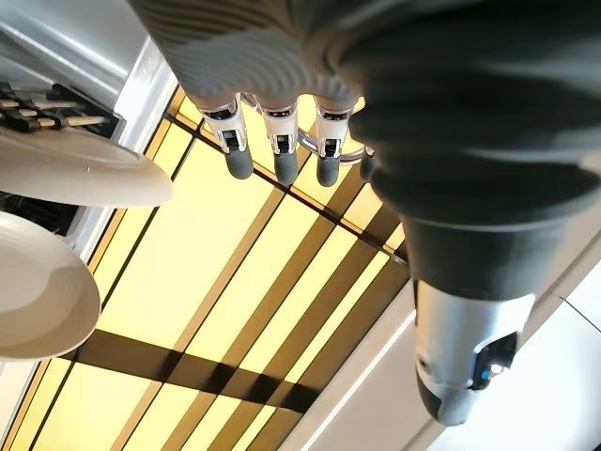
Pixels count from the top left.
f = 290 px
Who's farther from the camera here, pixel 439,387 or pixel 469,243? Pixel 439,387
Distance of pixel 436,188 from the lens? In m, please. 0.060 m
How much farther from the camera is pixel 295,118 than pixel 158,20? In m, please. 0.072 m
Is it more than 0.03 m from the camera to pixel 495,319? Yes
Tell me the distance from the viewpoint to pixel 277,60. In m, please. 0.074 m
